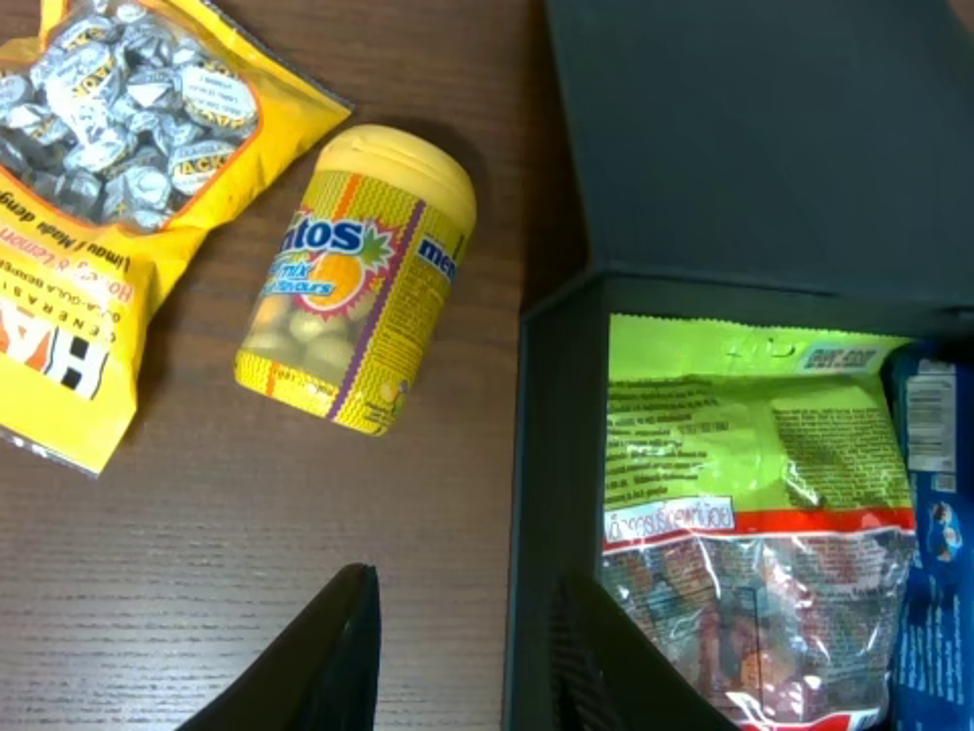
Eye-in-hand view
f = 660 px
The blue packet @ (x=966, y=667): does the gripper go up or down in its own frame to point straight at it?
Shift down.
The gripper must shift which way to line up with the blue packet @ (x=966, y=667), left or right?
The answer is right.
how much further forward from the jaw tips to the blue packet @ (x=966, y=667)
The blue packet @ (x=966, y=667): 89mm.
